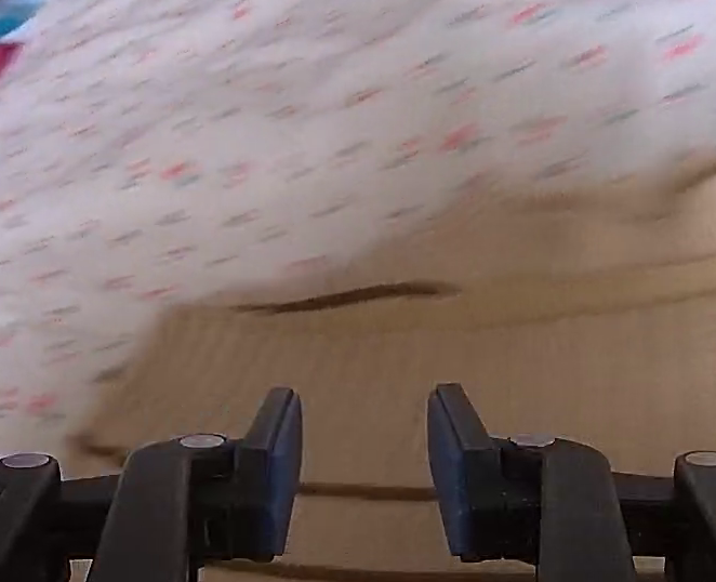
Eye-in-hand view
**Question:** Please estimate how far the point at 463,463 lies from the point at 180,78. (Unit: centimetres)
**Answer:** 47.3 cm or so.

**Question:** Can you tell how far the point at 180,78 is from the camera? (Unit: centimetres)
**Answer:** It's 52.2 cm away.

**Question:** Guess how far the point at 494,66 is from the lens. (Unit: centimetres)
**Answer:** Around 36.9 cm.

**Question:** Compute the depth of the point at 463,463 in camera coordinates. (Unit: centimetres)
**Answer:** Depth: 9.8 cm.

